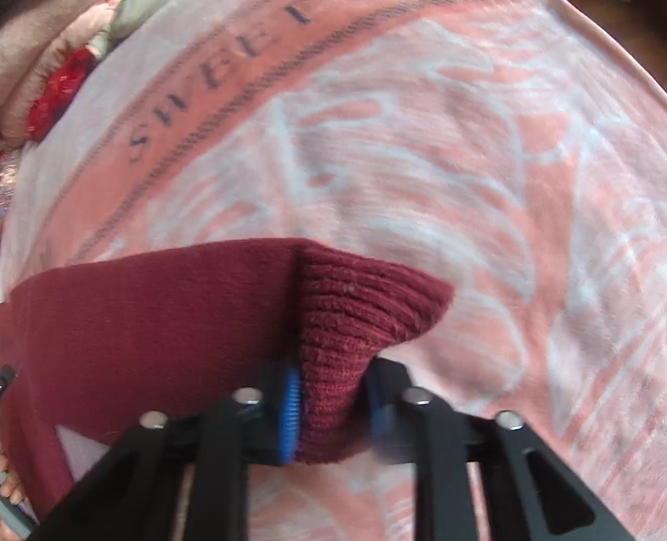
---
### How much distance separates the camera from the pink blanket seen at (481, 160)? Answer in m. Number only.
0.123

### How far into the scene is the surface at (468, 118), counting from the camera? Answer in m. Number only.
0.127

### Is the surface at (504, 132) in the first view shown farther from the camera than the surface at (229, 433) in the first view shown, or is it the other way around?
surface at (504, 132) in the first view shown

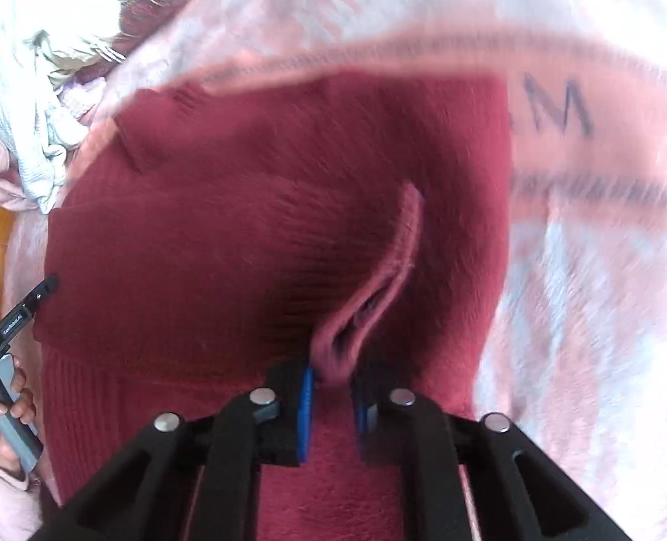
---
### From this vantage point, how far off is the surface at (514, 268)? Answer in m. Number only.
0.131

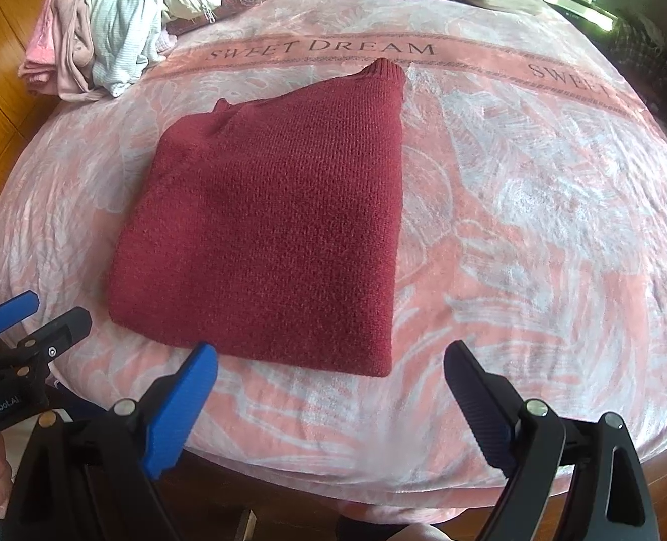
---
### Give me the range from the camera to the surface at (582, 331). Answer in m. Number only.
0.199

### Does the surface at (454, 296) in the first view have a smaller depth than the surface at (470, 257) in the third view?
Yes.

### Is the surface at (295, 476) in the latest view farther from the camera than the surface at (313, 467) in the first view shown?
Yes.

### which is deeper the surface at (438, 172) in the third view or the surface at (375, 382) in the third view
surface at (438, 172) in the third view

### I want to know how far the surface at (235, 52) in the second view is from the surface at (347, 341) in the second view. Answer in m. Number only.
0.282

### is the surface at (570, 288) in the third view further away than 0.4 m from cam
No.

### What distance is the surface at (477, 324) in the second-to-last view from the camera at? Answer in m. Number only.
0.101

